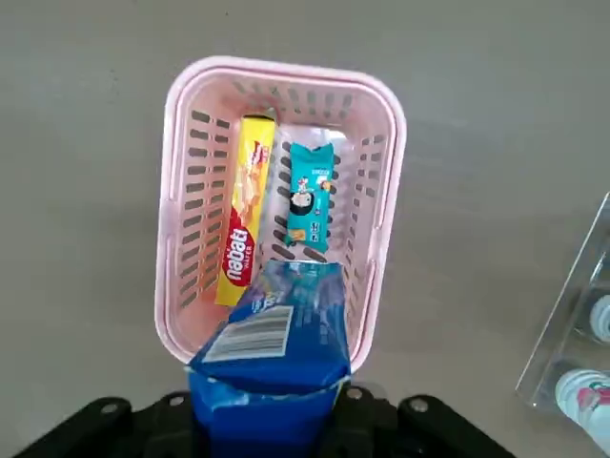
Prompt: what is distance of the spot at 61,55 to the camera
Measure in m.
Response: 0.441

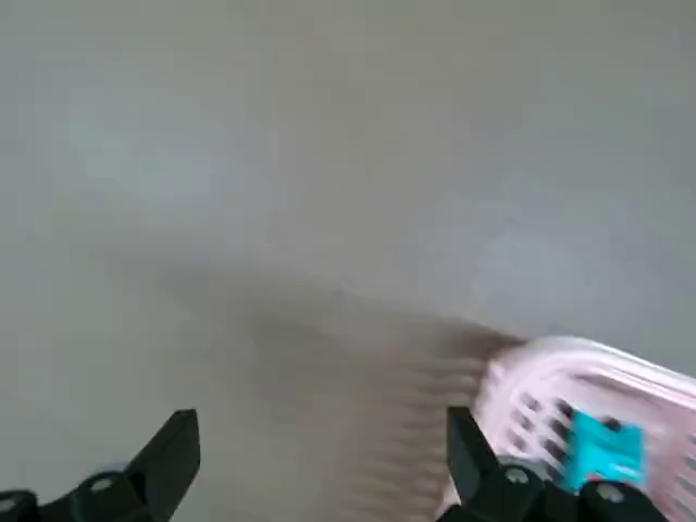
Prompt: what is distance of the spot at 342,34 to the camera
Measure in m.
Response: 0.412

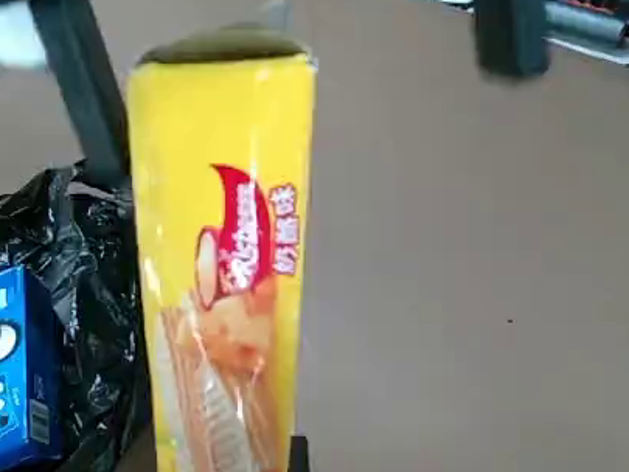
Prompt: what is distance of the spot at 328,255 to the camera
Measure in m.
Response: 0.556

